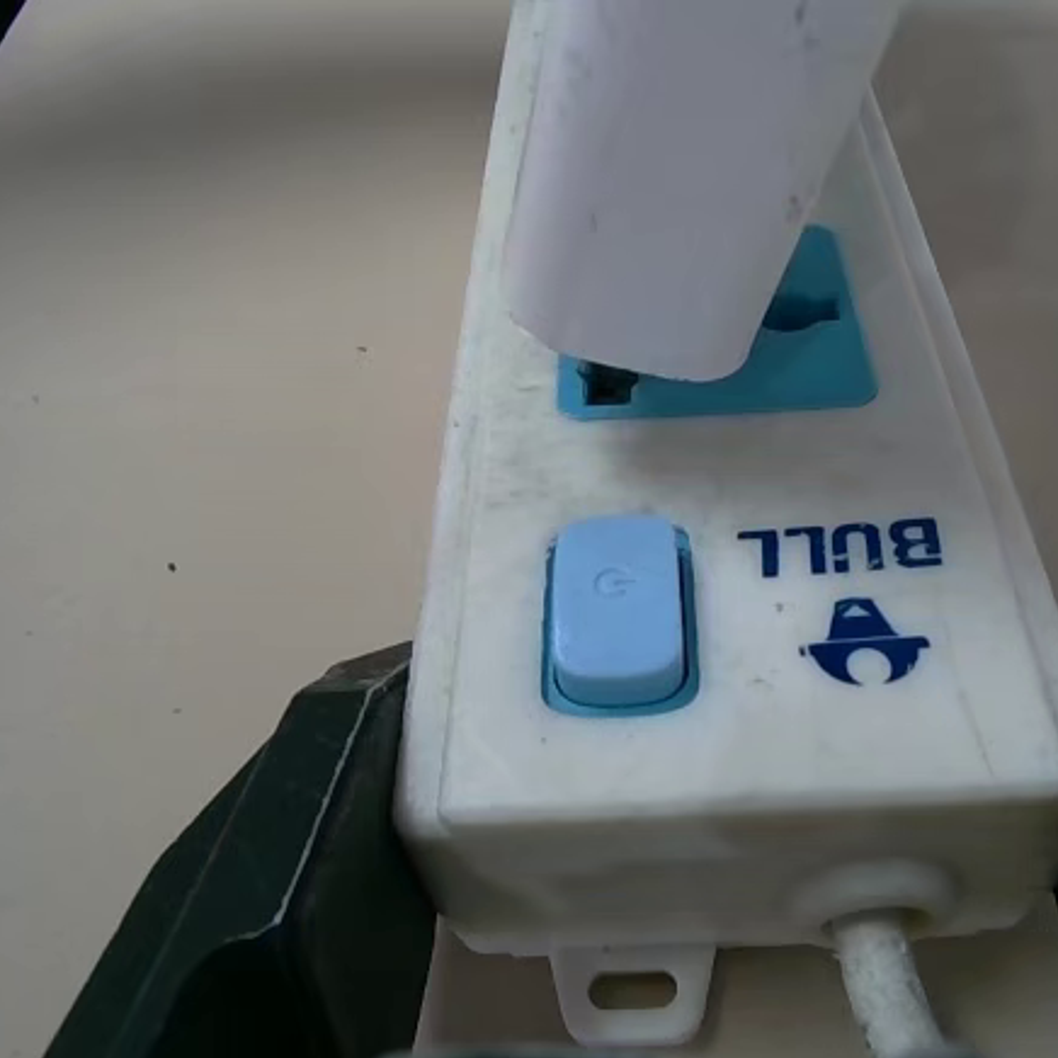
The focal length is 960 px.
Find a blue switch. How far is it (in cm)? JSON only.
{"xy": [615, 612], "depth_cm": 7.8}
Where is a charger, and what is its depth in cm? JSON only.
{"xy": [668, 173], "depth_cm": 7.2}
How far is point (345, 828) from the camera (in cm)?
6.4
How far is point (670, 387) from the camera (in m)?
0.096
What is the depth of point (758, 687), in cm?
7.6
